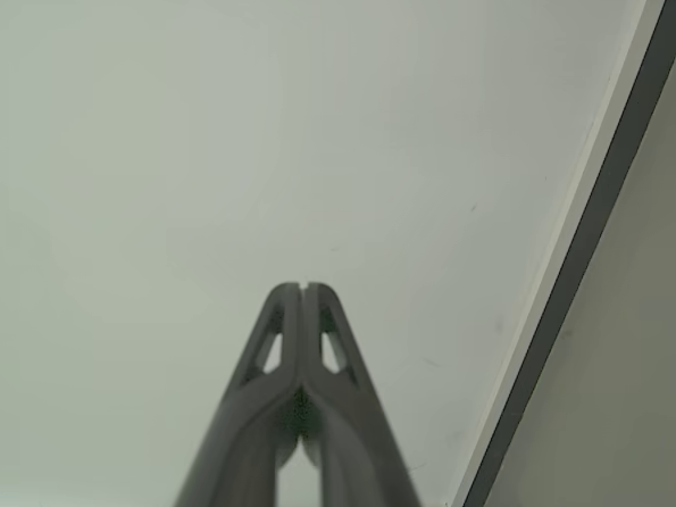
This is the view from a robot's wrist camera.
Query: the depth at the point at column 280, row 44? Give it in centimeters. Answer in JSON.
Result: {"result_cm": 62.8}
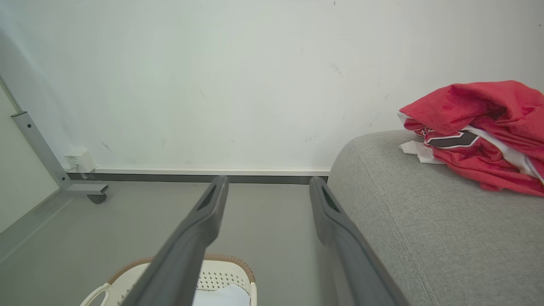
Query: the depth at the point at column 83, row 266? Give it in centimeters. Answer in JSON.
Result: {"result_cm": 59.1}
